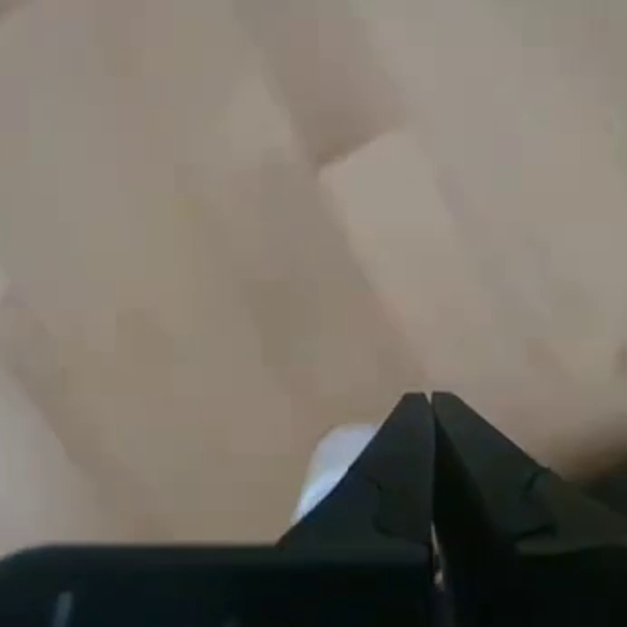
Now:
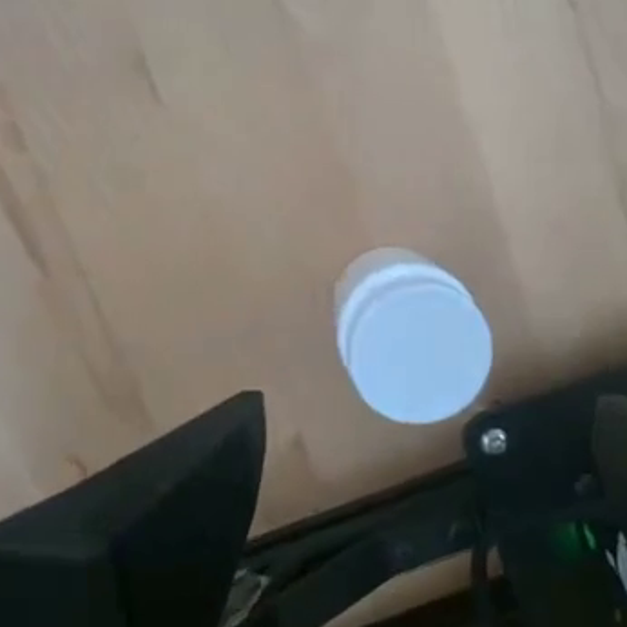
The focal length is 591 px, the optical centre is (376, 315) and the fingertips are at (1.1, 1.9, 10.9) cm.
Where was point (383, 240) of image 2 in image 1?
[337, 421]
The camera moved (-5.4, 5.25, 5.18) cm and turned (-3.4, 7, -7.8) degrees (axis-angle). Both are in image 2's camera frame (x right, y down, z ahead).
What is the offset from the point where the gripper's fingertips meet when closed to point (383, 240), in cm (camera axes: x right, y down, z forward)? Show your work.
In image 1: (337, 421)
Lens distortion: small
Without the rotation = (337, 421) rotated by (3.4, -7, 7.8) degrees = (253, 375)
Shift in y = 375 - 240 = 135 px
Pixels from centre = 375 - 315 = 60 px
Depth = (focal length × move down - pixels from centre × move ahead) / shift = (591 × 5.25 - 60 × 5.18) / 135 = (3102.75 - 310.8) / 135 = 2791.95 / 135 = 20.7 cm
Right of the camera = (x - centre x) × depth / focal length = (383 - 376) × 20.7 / 591 = 0.2 cm
Down from the camera = (y - centre y) × depth / focal length = (240 - 315) × 20.7 / 591 = -2.6 cm
From the fingertips = (right, down, depth) - fingertips = (0.2, -2.6, 20.7) - (1.1, 1.9, 10.9) = (-0.9, -4.5, 9.8) cm
Between the fingers? no
